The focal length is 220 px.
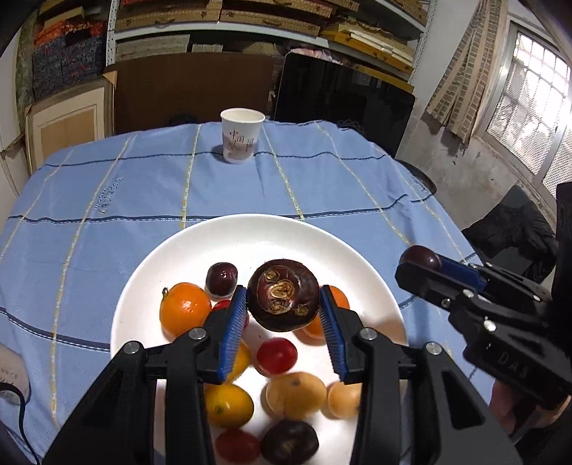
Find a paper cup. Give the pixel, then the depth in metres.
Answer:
(241, 137), 0.326 metres

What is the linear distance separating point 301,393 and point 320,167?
37.7 cm

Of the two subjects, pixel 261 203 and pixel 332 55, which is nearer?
pixel 261 203

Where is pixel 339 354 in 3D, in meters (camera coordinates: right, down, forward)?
(0.020, 0.044, 0.072)

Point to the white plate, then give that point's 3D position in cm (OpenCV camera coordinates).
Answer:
(249, 233), at (-3.8, 0.1, 22.9)

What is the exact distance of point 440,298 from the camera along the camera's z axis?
0.099 metres

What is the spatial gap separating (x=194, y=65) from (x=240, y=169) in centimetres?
91.7

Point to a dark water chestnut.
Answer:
(283, 300)

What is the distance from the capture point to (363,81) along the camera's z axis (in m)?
1.050

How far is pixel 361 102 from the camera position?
1148 millimetres

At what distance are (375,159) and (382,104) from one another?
3.443ft

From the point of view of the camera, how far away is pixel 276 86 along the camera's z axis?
1.029m

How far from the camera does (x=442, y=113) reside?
103.2cm

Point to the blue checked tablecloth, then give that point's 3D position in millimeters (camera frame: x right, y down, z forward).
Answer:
(103, 200), at (-265, -48, 244)

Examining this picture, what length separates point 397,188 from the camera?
1.363 feet

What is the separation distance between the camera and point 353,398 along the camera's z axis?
126 millimetres

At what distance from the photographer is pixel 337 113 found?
1.155m

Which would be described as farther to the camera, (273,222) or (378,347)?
(273,222)

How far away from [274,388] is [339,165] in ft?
1.348

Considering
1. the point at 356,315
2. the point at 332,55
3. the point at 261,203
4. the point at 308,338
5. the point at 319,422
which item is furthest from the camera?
the point at 332,55

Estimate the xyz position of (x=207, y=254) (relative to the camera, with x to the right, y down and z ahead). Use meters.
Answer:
(-0.076, 0.022, 0.208)
